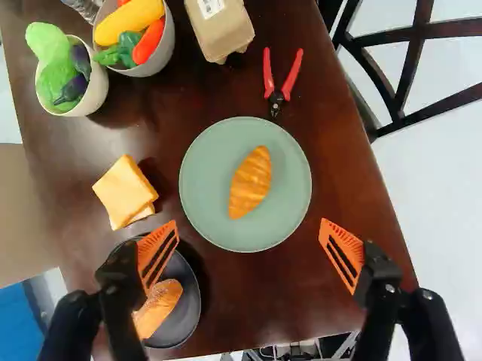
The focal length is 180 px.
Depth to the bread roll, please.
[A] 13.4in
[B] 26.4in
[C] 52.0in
[A]
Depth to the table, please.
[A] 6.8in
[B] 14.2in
[B]
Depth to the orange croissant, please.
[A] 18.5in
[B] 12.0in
[B]
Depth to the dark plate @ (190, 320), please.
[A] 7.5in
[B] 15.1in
[B]
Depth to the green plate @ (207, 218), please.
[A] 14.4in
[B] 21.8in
[A]
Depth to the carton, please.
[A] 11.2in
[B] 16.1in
[A]
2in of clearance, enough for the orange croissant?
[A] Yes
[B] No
[B]
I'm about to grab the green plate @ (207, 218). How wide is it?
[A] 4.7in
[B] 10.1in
[B]
